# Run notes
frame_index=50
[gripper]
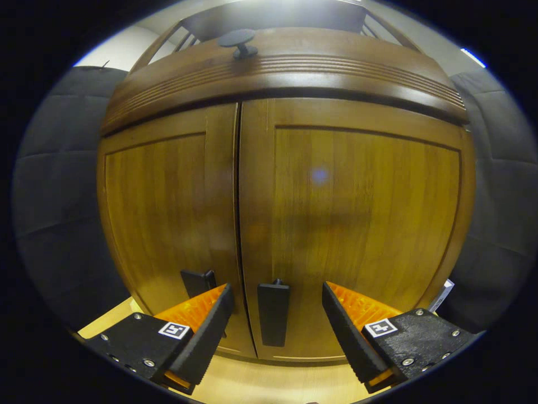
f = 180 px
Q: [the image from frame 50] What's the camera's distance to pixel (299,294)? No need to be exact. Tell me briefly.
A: I'd say 18 centimetres.
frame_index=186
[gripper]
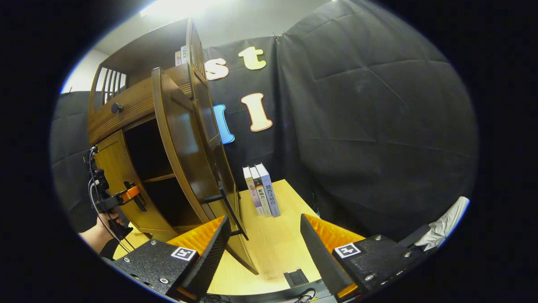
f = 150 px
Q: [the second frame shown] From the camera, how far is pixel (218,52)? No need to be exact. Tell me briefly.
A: Maybe 49 centimetres.
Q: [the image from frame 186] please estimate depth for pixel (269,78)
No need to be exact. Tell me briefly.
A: About 58 centimetres from the camera.
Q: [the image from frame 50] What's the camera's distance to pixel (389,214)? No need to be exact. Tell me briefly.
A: Roughly 14 centimetres.
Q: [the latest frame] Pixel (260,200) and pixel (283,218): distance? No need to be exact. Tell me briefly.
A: Looks like 7 centimetres.
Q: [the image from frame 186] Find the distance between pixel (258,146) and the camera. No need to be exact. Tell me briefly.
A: It's roughly 61 centimetres from the lens.
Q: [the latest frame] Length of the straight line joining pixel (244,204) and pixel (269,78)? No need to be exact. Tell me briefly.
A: approx 58 centimetres
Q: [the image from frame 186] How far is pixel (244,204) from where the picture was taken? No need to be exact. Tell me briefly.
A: Around 39 centimetres.
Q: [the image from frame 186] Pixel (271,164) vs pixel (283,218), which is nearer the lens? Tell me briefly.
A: Should be pixel (283,218).
